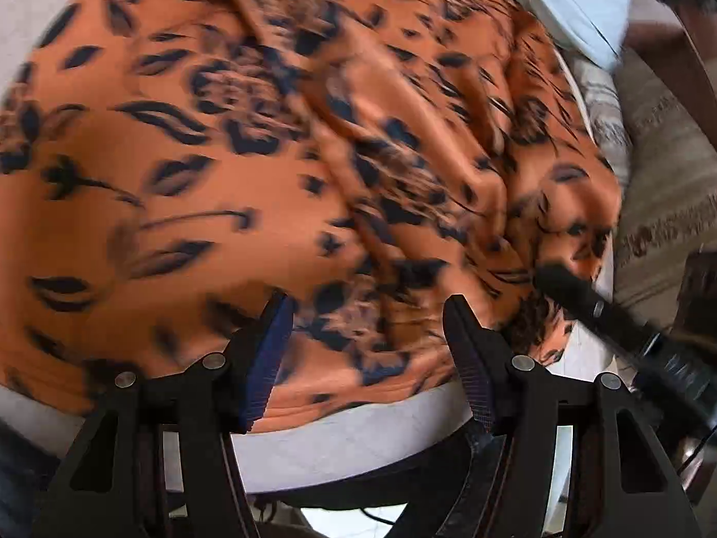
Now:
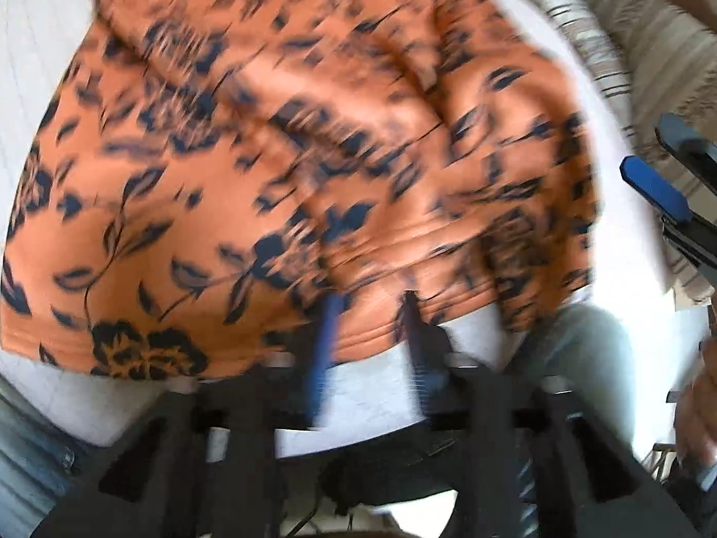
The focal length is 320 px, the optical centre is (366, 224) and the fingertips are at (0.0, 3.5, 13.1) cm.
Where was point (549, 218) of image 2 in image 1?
[555, 307]
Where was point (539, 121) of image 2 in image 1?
[577, 221]
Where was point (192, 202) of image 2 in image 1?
[241, 222]
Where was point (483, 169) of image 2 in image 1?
[527, 253]
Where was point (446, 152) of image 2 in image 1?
[502, 227]
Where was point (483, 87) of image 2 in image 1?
[549, 174]
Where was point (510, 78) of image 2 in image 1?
[575, 176]
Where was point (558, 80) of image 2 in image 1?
[611, 192]
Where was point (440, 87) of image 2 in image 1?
[507, 156]
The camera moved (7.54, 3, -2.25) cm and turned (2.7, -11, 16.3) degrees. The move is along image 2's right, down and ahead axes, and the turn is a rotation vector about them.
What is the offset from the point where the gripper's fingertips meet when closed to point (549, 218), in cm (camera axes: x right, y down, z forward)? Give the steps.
Match in image 1: (555, 307)
Lens distortion: too large to triangulate
Depth ≈ 21.5 cm
Right of the camera ≈ 13.9 cm
Down from the camera ≈ -0.5 cm
Offset = (right, down, depth) - fingertips = (13.9, -0.5, 21.5) - (0.0, 3.5, 13.1) = (13.9, -4.0, 8.4) cm
If I closed now, would that point be between the fingertips? no
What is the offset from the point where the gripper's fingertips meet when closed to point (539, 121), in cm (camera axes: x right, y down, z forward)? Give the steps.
Match in image 1: (577, 221)
Lens distortion: too large to triangulate
Depth ≈ 20.5 cm
Right of the camera ≈ 13.0 cm
Down from the camera ≈ -7.8 cm
Offset = (right, down, depth) - fingertips = (13.0, -7.8, 20.5) - (0.0, 3.5, 13.1) = (13.0, -11.3, 7.4) cm
If I closed now, would that point be between the fingertips? no
